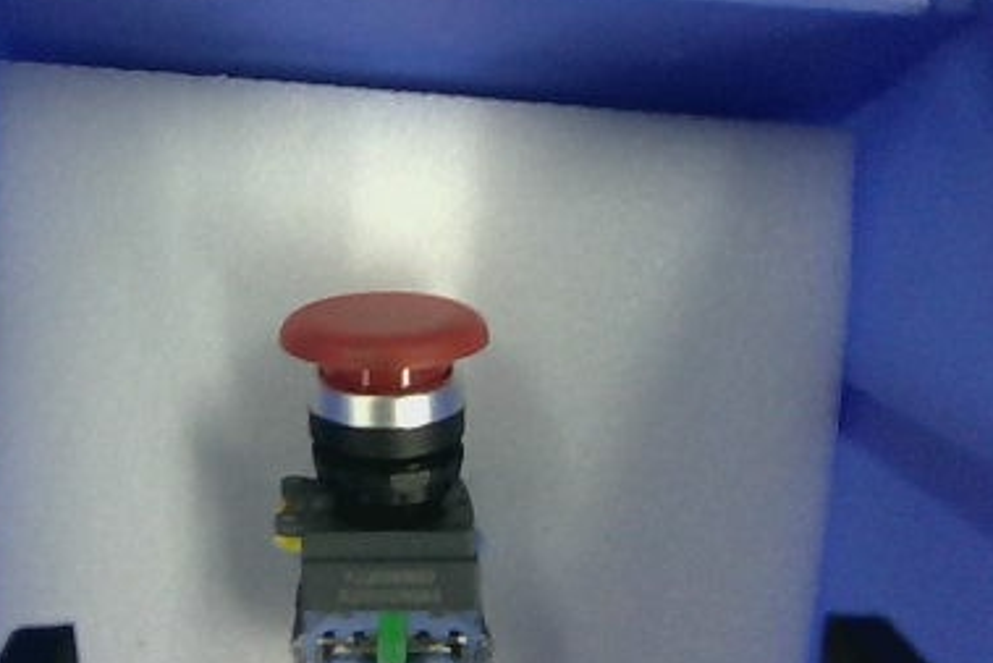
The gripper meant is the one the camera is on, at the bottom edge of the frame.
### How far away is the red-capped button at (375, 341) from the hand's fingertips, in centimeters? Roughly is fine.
6

